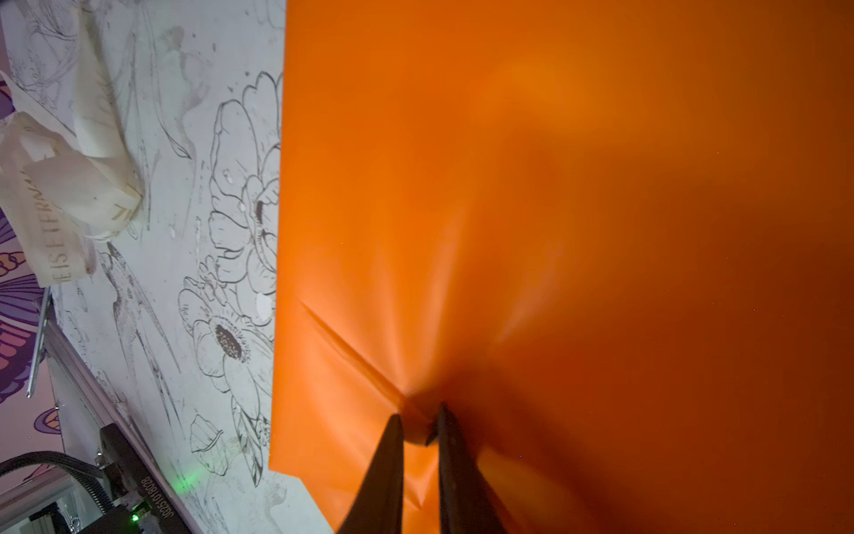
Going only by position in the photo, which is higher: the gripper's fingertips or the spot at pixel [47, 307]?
the spot at pixel [47, 307]
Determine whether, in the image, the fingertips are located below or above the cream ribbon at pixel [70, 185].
below
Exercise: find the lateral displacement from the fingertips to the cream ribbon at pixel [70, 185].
left: 18.2 cm
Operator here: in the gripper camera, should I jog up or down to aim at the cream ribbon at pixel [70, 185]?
up
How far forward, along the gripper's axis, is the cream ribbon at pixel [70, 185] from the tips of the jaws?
approximately 9.8 cm
